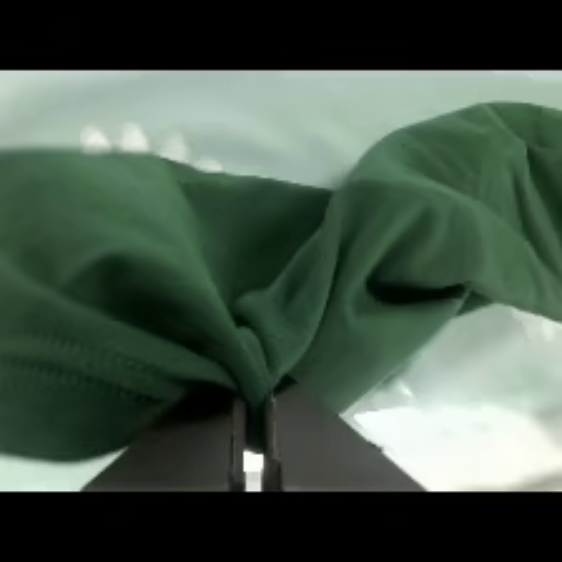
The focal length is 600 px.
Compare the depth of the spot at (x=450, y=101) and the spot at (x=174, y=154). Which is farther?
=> the spot at (x=450, y=101)
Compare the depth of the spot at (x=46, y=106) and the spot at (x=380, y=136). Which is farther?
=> the spot at (x=380, y=136)
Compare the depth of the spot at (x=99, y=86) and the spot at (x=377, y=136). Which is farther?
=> the spot at (x=377, y=136)
